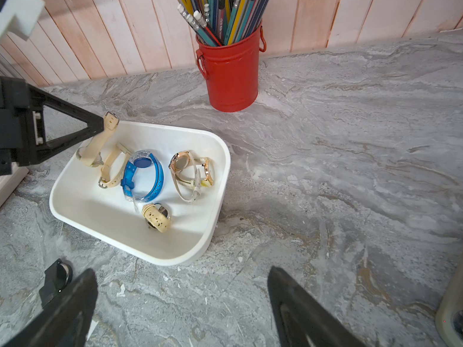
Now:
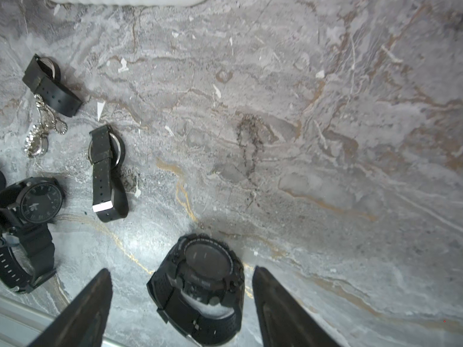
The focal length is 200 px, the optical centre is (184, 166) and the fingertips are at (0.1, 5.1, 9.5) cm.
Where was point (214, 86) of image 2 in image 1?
[190, 340]
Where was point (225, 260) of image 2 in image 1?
out of view
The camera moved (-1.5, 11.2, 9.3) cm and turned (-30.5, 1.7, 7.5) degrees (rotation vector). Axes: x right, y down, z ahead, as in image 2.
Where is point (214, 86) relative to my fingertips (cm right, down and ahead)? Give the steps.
Match in image 1: (190, 340)
Lens distortion: small, but non-square pixels can throw off triangulation
Depth ≈ 18.7 cm
Right of the camera ≈ 2.8 cm
Down from the camera ≈ -7.1 cm
Offset = (right, down, depth) − fingertips = (2.8, -7.1, 18.7) − (0.1, 5.1, 9.5) = (2.7, -12.2, 9.2) cm
Would the fingertips close on that exact spot? no
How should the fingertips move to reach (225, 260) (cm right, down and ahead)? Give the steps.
Match in image 1: out of view, so can't triangulate
Depth ≈ 15.5 cm
Right of the camera ≈ 3.2 cm
Down from the camera ≈ 6.8 cm
Offset = (right, down, depth) − fingertips = (3.2, 6.8, 15.5) − (0.1, 5.1, 9.5) = (3.1, 1.7, 6.0) cm
Would the fingertips close on that exact spot? no
